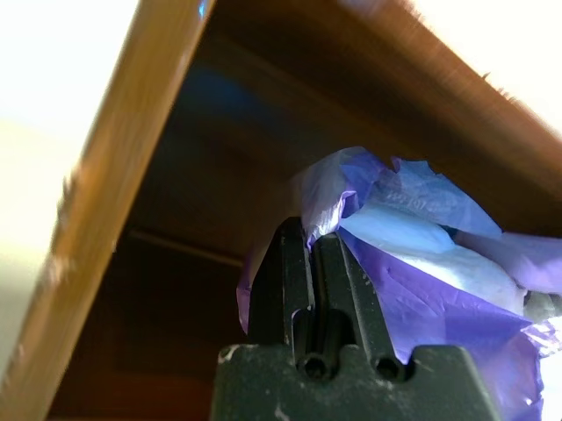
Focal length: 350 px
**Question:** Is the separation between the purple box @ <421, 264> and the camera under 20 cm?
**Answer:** Yes.

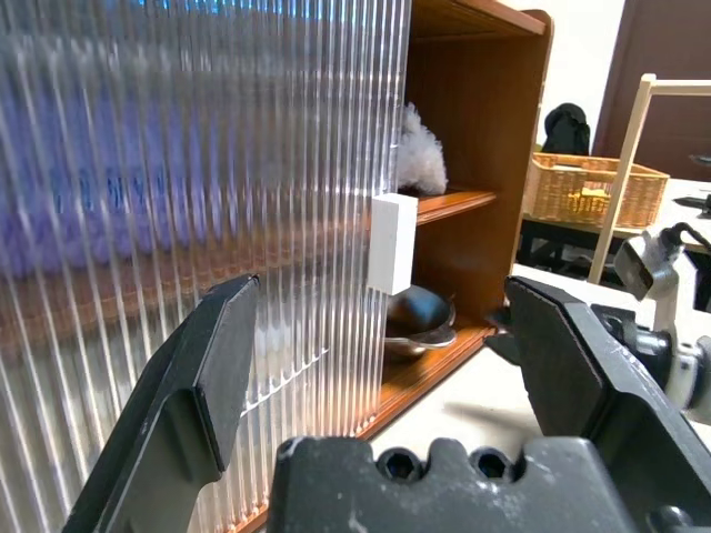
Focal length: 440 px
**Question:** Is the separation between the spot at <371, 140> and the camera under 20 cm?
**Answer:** No.

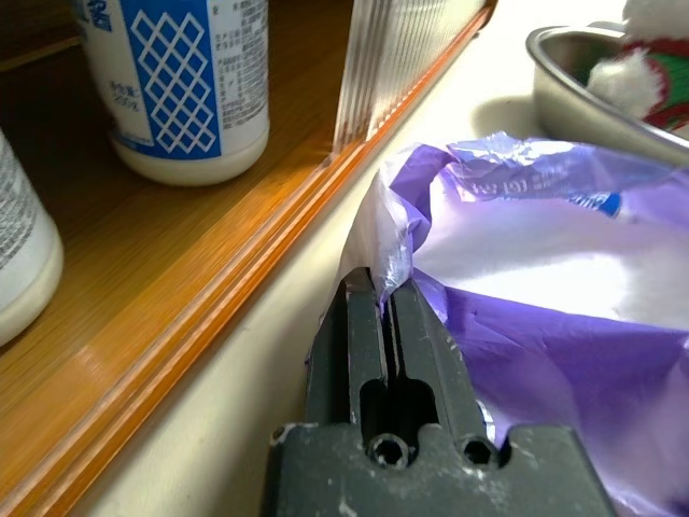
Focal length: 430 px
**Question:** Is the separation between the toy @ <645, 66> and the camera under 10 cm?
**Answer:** No.

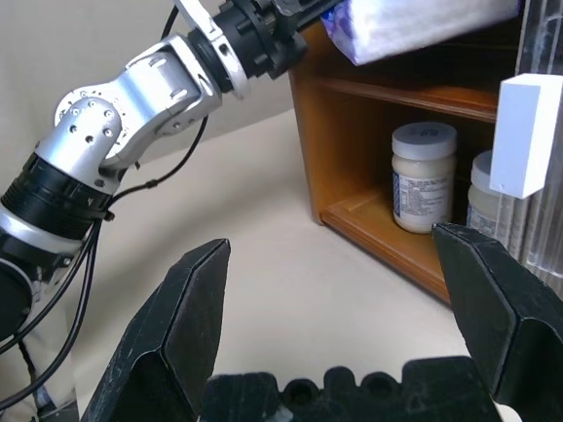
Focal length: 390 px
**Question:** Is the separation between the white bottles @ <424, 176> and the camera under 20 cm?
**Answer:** No.

